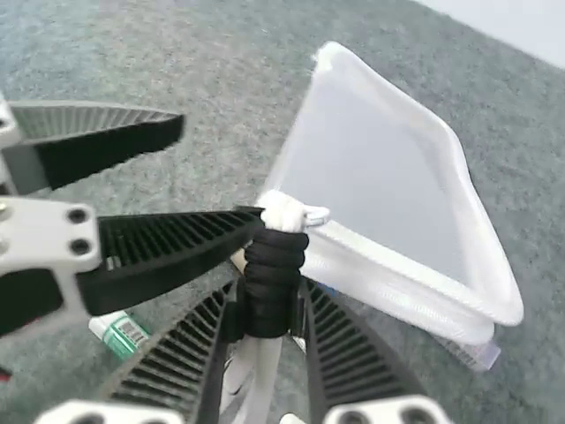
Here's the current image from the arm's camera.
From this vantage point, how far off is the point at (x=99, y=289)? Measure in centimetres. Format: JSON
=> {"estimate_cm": 11.9}
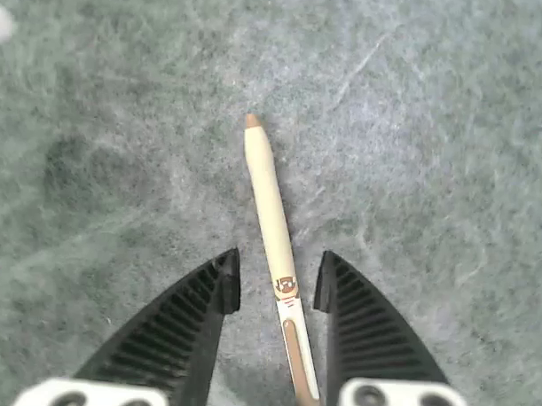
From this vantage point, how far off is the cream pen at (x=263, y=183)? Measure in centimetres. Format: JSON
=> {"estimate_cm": 16.3}
